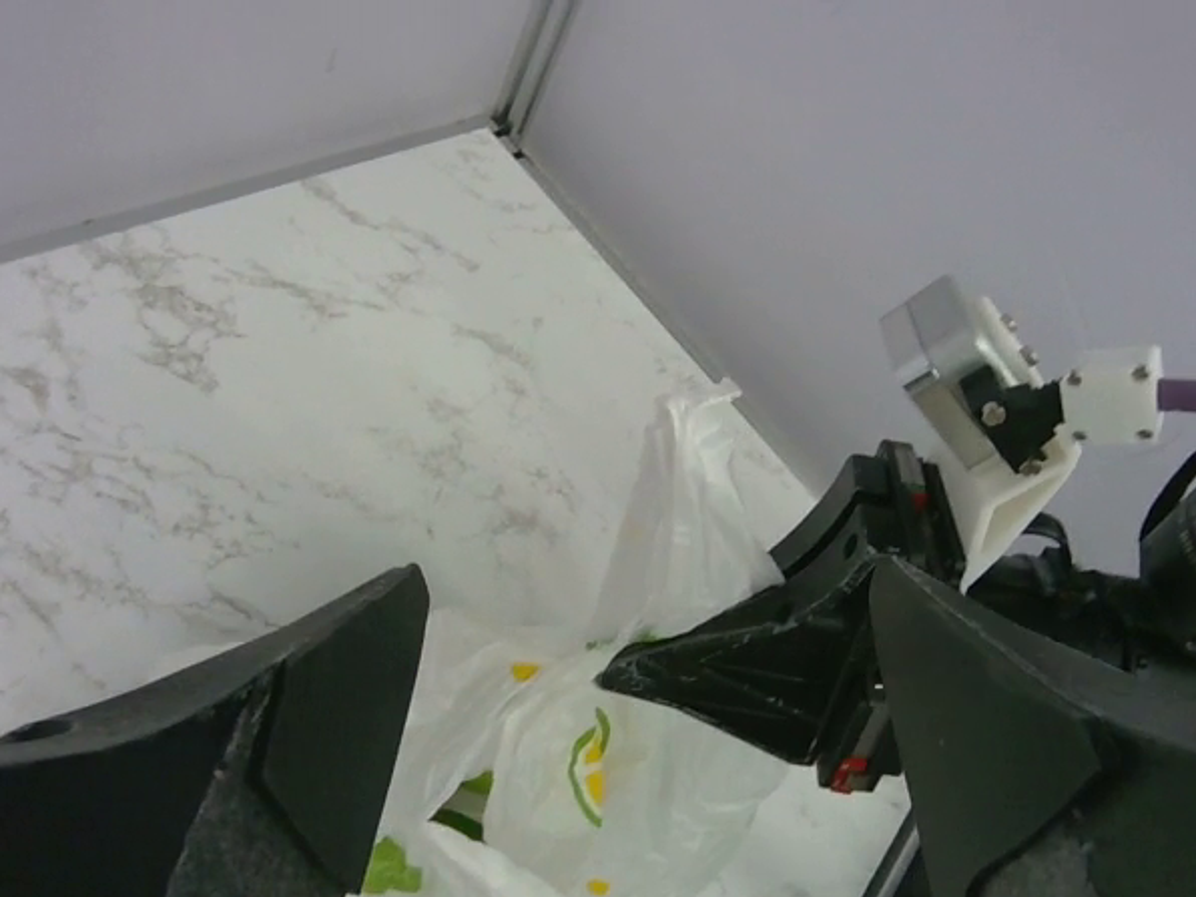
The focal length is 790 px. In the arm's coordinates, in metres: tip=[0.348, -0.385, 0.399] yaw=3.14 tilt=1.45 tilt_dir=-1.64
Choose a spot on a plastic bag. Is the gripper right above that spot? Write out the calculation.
Plastic bag: at (558, 811)
Going straight down, the gripper lands at: (488, 725)
Gap right in the image ≈ 0.052 m
Gap up in the image ≈ -0.009 m
Image right, in the arm's axes = (cos(yaw), sin(yaw)) = (cos(3.14), sin(3.14)) = (-1.000, 0.002)
Image up, in the arm's axes = (-sin(yaw), cos(yaw)) = (-0.002, -1.000)
Move = gap right × image right + gap up × image up = 0.052 × (-1.000, 0.002) + (-0.009) × (-0.002, -1.000) = (-0.052, 0.009) m
Target = tip + move = (0.348, -0.385) + (-0.052, 0.009) = (0.296, -0.376) m
Length of the move = √((-0.052)² + 0.009²) = 0.053 m
Lined up (within 0.02 m)? 0.053 ≥ 0.02, so no
